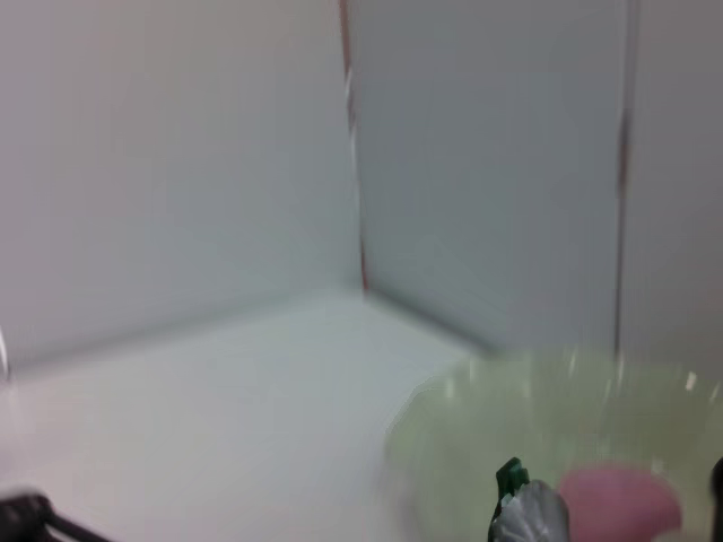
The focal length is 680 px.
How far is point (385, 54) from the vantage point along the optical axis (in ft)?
2.258

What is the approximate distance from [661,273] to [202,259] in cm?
47.9

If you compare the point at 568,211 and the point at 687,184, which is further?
the point at 568,211

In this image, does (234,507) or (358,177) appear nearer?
(234,507)

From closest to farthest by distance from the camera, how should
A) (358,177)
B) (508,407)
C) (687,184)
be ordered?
1. (687,184)
2. (508,407)
3. (358,177)

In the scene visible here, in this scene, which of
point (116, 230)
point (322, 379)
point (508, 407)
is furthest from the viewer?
point (116, 230)

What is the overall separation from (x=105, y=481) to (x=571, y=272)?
0.375 m

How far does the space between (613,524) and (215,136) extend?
1.787 feet

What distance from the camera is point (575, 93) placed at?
0.480 meters

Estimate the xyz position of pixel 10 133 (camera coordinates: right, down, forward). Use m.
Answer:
(-0.329, -0.128, 0.634)

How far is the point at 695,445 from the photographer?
1.386 feet

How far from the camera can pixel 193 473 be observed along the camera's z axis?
494 millimetres

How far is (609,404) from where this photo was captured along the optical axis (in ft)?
1.536

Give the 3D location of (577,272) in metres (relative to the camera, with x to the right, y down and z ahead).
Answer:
(0.157, 0.000, 0.516)

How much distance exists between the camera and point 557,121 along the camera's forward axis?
0.501m

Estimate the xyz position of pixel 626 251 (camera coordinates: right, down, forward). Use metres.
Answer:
(0.176, -0.015, 0.471)

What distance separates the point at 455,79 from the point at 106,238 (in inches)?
14.98

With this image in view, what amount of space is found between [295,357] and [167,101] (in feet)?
0.942

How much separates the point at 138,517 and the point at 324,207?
43.6cm

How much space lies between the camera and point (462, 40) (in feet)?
1.887

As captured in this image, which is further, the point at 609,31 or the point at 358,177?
the point at 358,177

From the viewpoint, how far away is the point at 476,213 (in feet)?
2.008

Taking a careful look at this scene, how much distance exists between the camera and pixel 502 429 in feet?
1.528
